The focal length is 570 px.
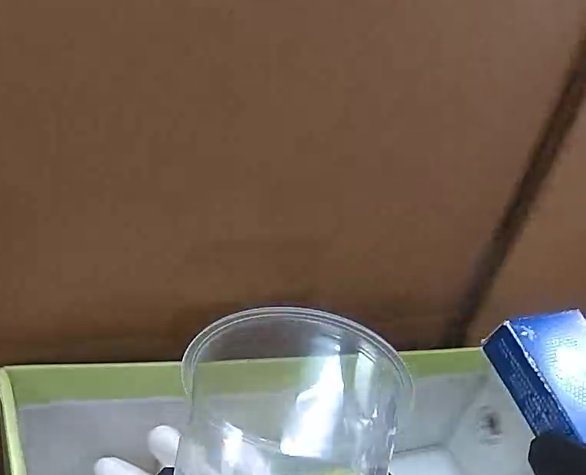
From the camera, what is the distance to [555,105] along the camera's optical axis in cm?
29.0

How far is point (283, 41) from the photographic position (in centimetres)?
19.7

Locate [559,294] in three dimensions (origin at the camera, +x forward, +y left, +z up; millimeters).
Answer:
(377, -192, -35)

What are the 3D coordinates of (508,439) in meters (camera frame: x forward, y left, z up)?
(0.309, -0.131, -0.117)

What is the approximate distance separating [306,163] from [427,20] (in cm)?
8.0

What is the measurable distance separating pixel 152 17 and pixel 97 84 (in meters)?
0.028

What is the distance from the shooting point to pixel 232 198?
223 mm

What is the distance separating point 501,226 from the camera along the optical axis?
12.72 inches

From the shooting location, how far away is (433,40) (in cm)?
22.9

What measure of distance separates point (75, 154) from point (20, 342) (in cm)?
8.0

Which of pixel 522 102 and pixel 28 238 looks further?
pixel 522 102

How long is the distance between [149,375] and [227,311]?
1.84 inches

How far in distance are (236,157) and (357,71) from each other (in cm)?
5.9

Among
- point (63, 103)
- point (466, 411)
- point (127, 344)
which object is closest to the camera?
point (63, 103)

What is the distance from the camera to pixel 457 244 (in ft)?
1.016

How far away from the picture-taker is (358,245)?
0.892 feet

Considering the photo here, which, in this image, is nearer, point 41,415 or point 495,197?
point 41,415

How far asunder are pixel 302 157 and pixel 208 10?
74 mm

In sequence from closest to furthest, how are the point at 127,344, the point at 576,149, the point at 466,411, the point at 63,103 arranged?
the point at 63,103, the point at 127,344, the point at 576,149, the point at 466,411

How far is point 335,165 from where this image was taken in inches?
9.44

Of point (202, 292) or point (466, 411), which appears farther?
point (466, 411)

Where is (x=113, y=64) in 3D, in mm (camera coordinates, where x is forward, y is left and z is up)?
(172, 56, 58)

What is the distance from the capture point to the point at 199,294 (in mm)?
238
